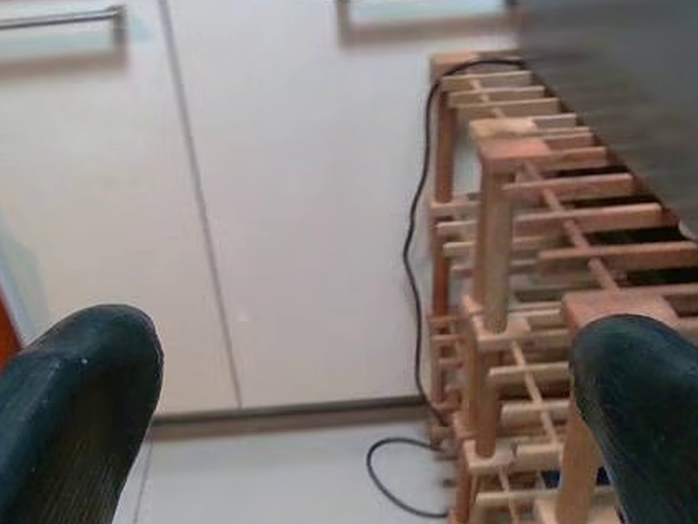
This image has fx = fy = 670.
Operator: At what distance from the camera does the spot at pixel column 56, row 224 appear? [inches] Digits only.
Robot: 34.2
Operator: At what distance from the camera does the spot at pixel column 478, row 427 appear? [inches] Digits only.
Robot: 28.0
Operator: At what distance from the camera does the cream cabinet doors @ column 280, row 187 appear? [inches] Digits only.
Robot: 34.0
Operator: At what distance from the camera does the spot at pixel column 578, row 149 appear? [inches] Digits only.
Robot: 21.2
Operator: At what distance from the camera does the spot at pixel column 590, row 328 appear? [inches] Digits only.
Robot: 4.6
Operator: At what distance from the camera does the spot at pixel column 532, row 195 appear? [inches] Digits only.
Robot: 21.2
